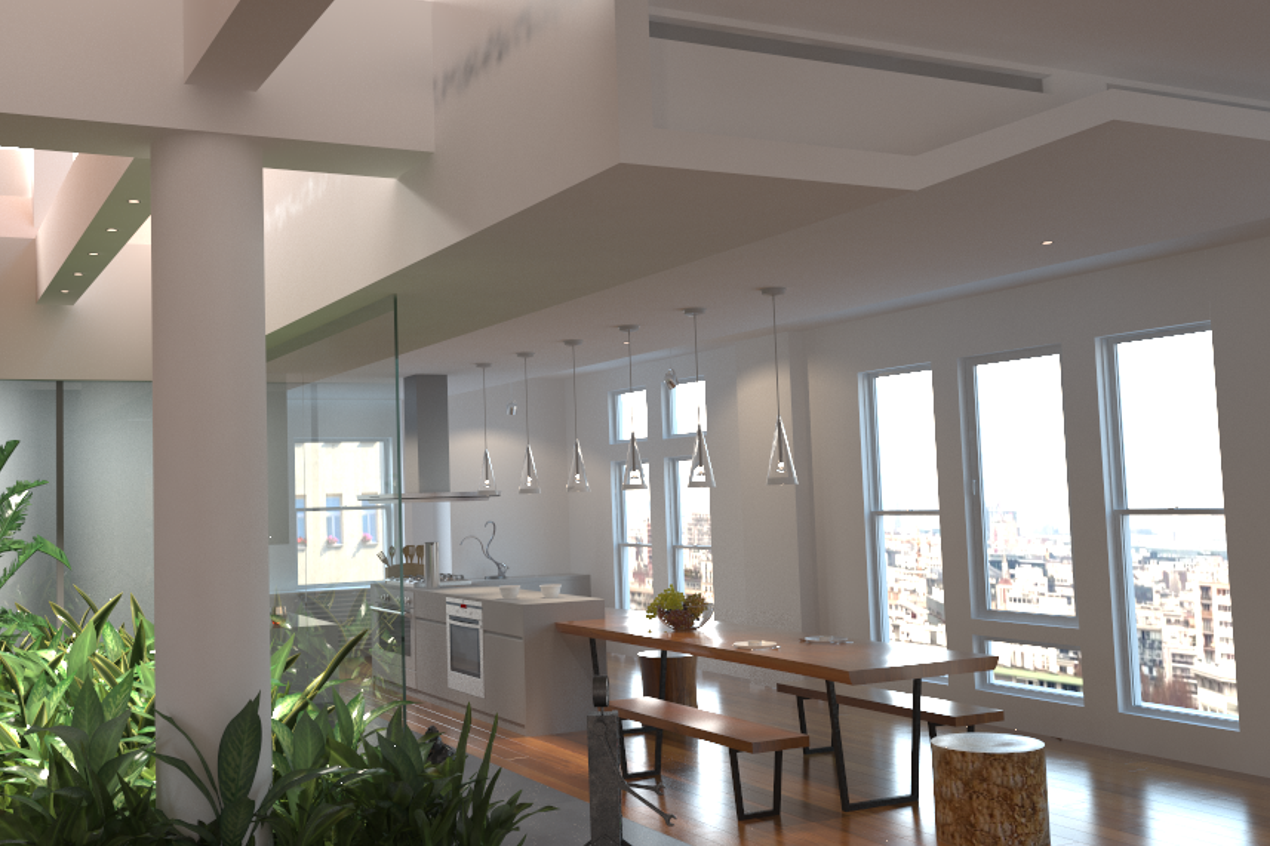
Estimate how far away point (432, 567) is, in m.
10.126
